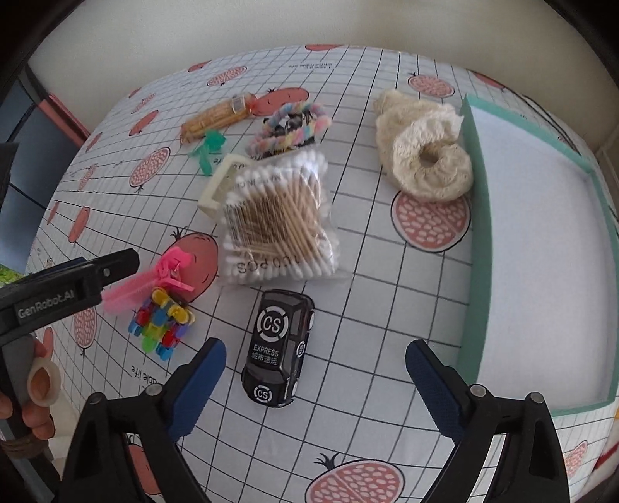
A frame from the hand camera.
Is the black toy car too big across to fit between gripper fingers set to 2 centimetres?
yes
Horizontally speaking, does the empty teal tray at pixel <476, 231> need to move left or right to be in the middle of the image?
left
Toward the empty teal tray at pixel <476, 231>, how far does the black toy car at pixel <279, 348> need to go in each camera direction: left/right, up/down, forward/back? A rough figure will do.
16 centimetres to the right, then 8 centimetres up, then 2 centimetres forward
